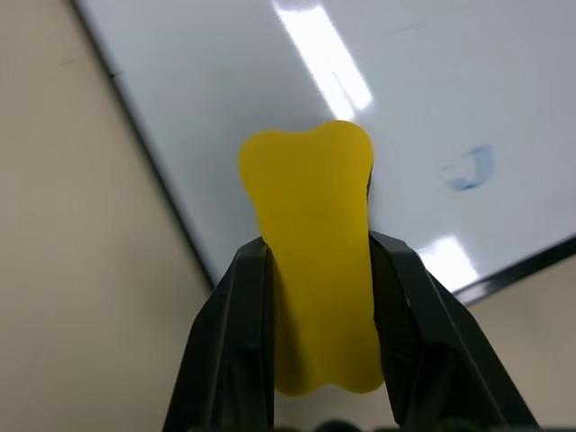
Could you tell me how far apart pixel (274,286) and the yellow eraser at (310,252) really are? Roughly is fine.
1 cm
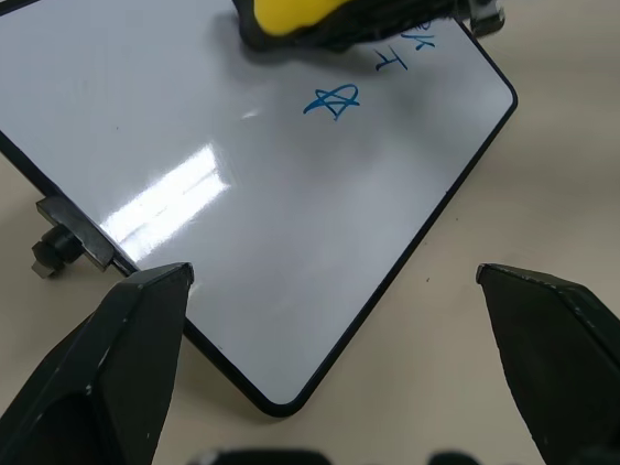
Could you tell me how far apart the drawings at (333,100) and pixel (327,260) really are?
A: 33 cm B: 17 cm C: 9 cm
C
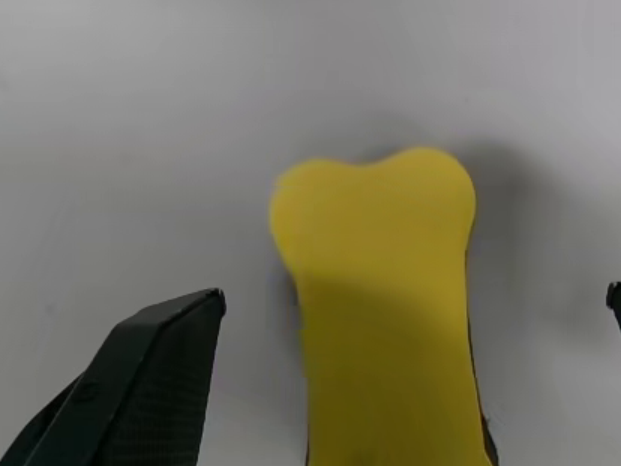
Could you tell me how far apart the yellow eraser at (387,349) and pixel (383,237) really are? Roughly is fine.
2 cm
